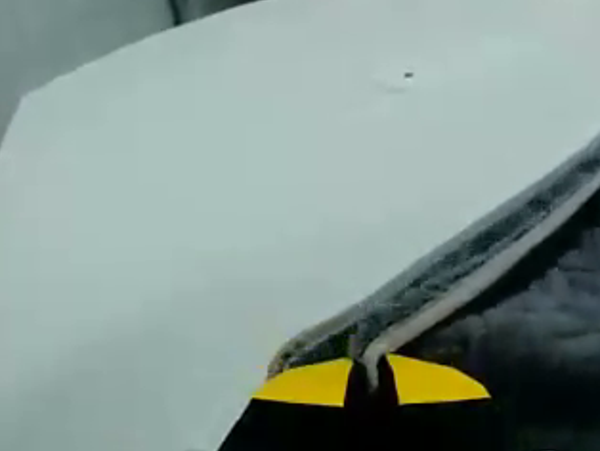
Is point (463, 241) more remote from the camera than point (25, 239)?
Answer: no
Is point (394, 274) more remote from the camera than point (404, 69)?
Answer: no
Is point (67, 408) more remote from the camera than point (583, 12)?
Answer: no
